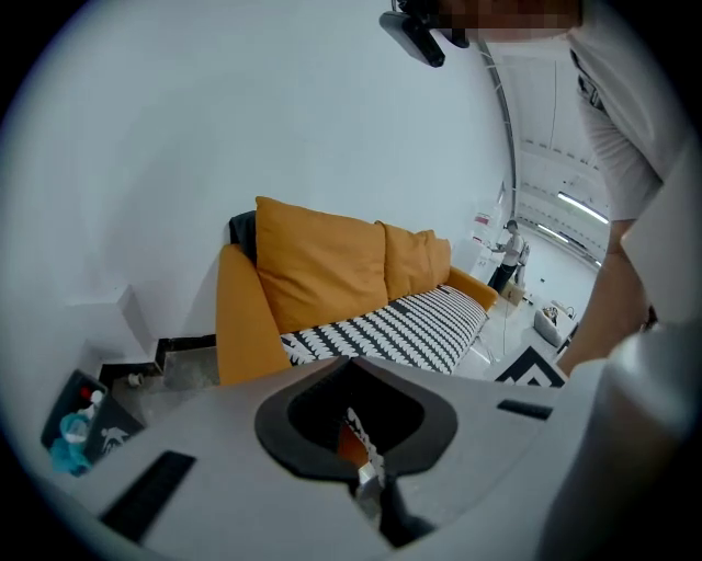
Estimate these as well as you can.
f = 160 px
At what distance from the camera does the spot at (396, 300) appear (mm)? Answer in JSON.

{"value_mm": 766}

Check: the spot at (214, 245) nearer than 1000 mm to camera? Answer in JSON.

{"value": true}

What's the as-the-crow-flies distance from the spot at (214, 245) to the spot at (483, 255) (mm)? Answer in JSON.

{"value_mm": 2204}

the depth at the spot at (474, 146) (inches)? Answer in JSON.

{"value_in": 38.4}

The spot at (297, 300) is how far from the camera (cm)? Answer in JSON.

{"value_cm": 46.0}

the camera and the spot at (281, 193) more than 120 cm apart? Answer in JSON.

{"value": false}

